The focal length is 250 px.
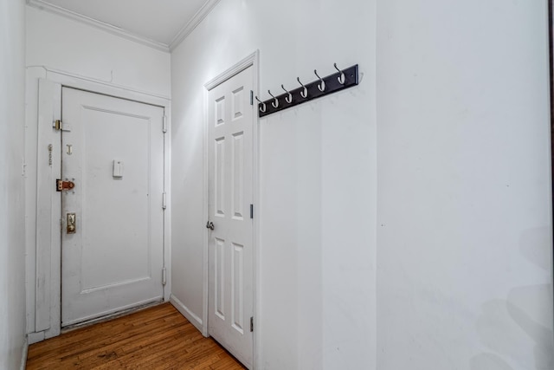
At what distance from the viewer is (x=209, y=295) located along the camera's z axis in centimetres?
210

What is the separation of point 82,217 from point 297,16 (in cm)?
239

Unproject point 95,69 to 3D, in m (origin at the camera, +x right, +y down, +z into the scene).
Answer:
(-1.67, -1.06, 2.35)

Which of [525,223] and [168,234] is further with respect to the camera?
[168,234]

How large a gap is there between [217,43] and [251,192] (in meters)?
1.26

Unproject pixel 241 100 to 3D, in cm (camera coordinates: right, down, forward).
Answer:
(-25, -59, 178)

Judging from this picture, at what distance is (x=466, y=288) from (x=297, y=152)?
89 cm

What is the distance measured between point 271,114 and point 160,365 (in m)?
1.85

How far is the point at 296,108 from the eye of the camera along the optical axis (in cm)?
137

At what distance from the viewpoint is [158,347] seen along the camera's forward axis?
1.95 meters

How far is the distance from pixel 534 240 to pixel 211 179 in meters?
1.86

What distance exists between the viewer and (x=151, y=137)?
266cm

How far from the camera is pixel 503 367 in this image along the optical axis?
73 cm

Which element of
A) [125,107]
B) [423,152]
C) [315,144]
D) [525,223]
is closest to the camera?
[525,223]

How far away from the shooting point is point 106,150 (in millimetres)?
2404

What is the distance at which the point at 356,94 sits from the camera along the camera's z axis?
109 centimetres

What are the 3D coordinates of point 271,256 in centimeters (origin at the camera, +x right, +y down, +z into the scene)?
(-3, 42, 152)

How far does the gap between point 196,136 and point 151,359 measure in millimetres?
1758

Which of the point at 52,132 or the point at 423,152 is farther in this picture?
the point at 52,132

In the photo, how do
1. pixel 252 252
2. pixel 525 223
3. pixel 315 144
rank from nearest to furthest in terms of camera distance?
pixel 525 223
pixel 315 144
pixel 252 252

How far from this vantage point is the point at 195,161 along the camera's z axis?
2.31 metres

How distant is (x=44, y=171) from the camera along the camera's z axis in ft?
6.89

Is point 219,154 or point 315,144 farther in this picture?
point 219,154
